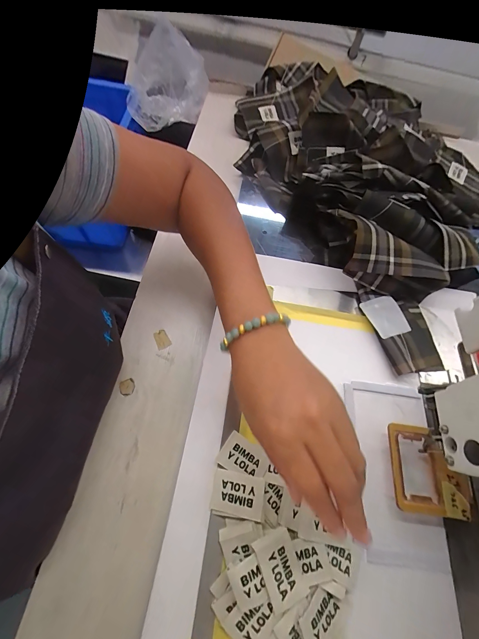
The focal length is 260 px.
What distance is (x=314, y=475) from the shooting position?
166mm

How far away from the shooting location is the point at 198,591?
0.754 ft

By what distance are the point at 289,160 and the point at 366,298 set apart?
0.864 feet

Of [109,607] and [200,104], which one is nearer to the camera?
[109,607]

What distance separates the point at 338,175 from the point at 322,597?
0.526 m

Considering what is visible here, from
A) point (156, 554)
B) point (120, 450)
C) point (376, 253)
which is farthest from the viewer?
point (376, 253)

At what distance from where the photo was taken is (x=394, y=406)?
31.8 cm

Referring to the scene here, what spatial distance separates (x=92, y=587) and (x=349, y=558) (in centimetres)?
23.6

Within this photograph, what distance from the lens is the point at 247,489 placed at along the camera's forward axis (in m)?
0.253

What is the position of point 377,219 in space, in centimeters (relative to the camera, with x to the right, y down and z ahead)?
(19.3, -13.9, 36.9)

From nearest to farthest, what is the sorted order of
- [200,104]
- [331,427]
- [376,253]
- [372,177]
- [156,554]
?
[331,427], [156,554], [376,253], [372,177], [200,104]

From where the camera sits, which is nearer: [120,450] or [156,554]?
[156,554]

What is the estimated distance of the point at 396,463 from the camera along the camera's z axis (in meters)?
0.277

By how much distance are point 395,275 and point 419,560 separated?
31.2 centimetres

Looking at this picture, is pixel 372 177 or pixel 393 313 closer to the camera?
pixel 393 313

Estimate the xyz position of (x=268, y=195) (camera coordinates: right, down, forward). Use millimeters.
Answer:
(50, -215, 455)

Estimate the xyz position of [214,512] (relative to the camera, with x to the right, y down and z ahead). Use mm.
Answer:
(-24, 185, 252)

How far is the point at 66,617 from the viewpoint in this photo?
229 mm

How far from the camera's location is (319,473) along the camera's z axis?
167 millimetres

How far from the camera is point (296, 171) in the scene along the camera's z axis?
44.4 cm

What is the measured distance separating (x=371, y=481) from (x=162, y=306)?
325 mm

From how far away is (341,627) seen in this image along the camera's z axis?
0.747 ft

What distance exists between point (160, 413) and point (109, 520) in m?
0.106
